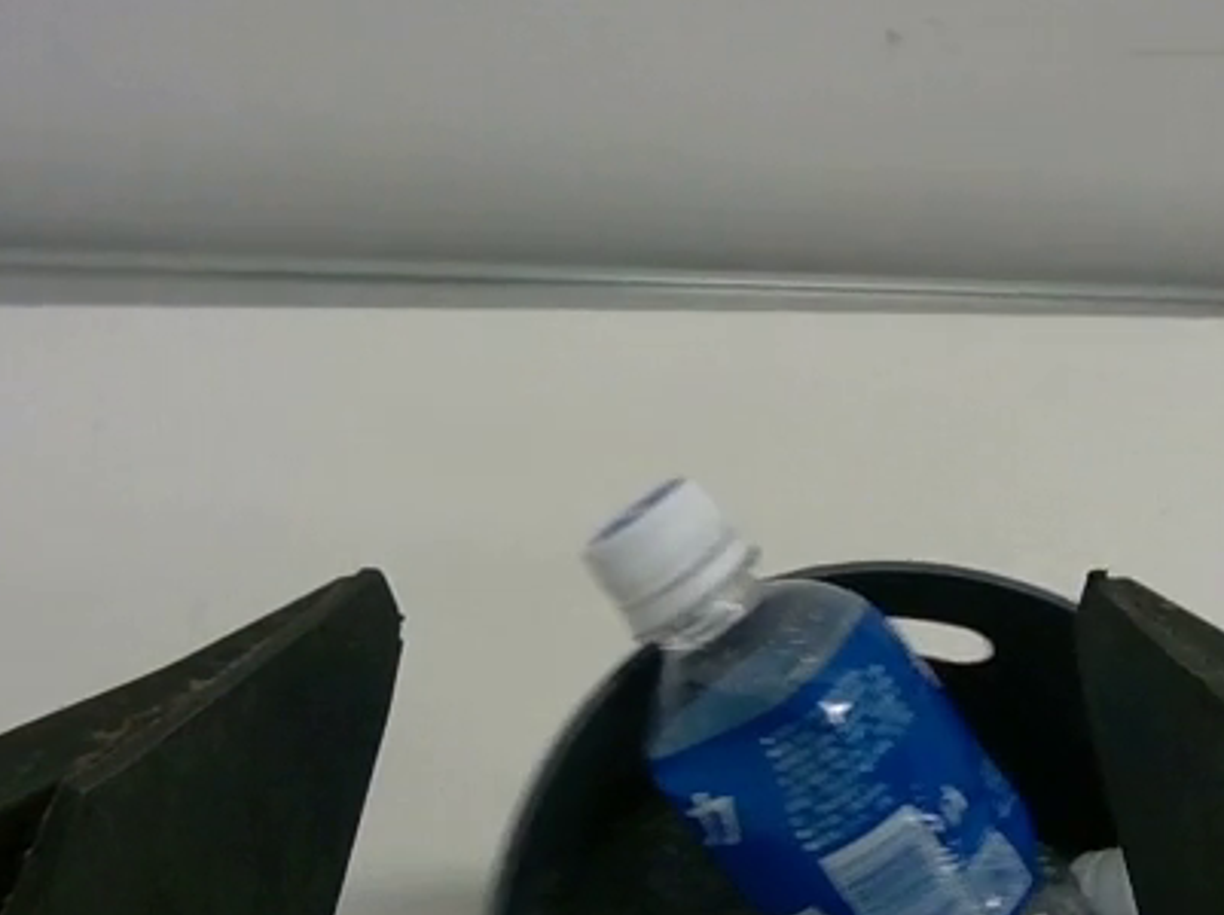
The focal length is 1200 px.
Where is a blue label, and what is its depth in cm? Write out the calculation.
Position in the image: (853, 806)
Edges: (754, 908), (979, 746)
Size in the image = √((979 - 754)² + (908 - 746)²) = 277 px
Real size ≈ 5.8 cm
Distance = focal length · real size / size in the image = 1200 · 5.8 / 277 = 25.1 cm
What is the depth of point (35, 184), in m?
0.609
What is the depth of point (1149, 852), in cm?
12.3
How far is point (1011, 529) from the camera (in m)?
0.617
